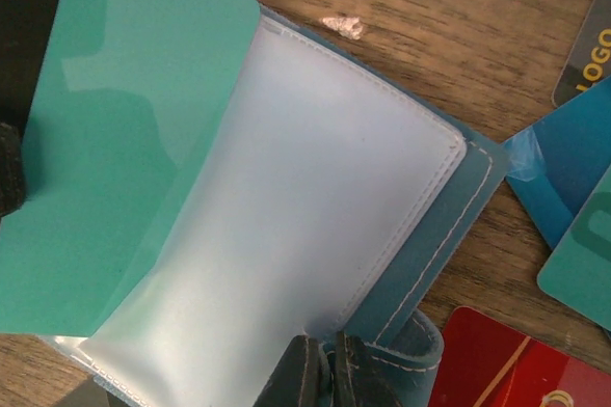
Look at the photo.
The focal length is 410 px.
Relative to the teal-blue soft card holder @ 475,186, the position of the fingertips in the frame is lower.
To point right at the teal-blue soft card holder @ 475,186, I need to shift 3 cm to the right and 4 cm up.
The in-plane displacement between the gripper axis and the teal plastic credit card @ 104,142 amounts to 4 cm to the left and 5 cm up.
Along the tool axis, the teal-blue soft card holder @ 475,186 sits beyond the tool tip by 1 cm.
